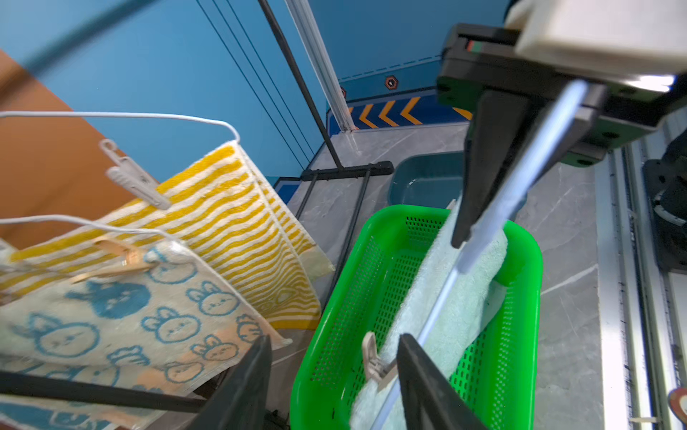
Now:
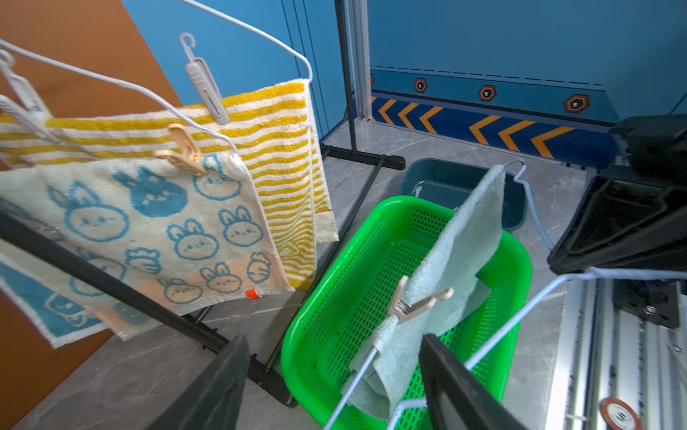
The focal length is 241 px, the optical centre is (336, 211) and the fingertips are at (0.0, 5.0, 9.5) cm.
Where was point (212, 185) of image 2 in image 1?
[168, 271]
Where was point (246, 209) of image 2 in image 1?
[211, 283]
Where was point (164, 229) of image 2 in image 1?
[137, 324]
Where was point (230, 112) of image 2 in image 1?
[169, 196]
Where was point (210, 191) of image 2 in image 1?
[168, 277]
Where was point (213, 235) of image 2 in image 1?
[189, 314]
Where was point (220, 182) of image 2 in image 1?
[174, 267]
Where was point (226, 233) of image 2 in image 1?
[202, 308]
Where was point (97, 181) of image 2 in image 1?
[53, 305]
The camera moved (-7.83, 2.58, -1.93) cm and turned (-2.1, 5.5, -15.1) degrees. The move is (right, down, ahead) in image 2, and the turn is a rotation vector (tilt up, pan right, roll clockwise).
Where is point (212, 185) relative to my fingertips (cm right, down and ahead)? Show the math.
In image 1: (168, 271)
Lens distortion: small
With the camera's turn undone = (168, 271) rotated by (2.1, -5.5, 15.1) degrees = (123, 214)
Shift in x = 123 - 212 = -89 px
Pixels from centre = 123 - 336 = -213 px
Depth = (focal length * move right - pixels from centre * move ahead) / shift = (241 * (-7.83) - (-213) * (-1.93)) / (-89) = (-1887.03 - 411.09) / (-89) = -2298.12 / (-89) = 25.8 cm
Right of the camera: about -13.3 cm
Down from the camera: about -2.6 cm
Offset = (right, down, depth) - fingertips = (-13.3, -2.6, 25.8) - (0.0, 5.0, 9.5) = (-13.3, -7.6, 16.3) cm
If I closed now, would that point be between the fingertips? no
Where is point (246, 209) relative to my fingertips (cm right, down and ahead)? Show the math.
In image 1: (211, 283)
Lens distortion: small
With the camera's turn undone = (211, 283) rotated by (2.1, -5.5, 15.1) degrees = (167, 238)
Shift in x = 167 - 246 = -79 px
Pixels from centre = 167 - 336 = -169 px
Depth = (focal length * move right - pixels from centre * move ahead) / shift = (241 * (-7.83) - (-169) * (-1.93)) / (-79) = (-1887.03 - 326.17) / (-79) = -2213.2 / (-79) = 28.0 cm
Right of the camera = (x - centre x) * depth / focal length = (246 - 336) * 28.0 / 241 = -10.5 cm
Down from the camera = (y - centre y) * depth / focal length = (209 - 211) * 28.0 / 241 = -0.2 cm
Offset = (right, down, depth) - fingertips = (-10.5, -0.2, 28.0) - (0.0, 5.0, 9.5) = (-10.5, -5.2, 18.5) cm
If I closed now, would that point be between the fingertips? no
